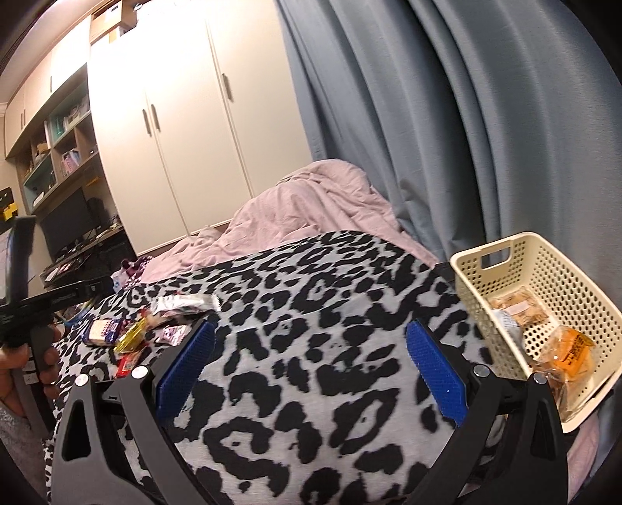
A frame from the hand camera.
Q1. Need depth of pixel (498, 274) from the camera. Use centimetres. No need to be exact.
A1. 30 cm or so.

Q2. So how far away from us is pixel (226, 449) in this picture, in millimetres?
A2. Depth: 126 mm.

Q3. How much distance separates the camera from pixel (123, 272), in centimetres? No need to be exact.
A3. About 120 cm from the camera.

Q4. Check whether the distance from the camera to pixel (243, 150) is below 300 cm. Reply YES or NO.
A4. YES

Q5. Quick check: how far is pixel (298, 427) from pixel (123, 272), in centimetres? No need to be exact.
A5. Approximately 159 cm.

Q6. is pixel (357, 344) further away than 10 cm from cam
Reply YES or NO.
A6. YES

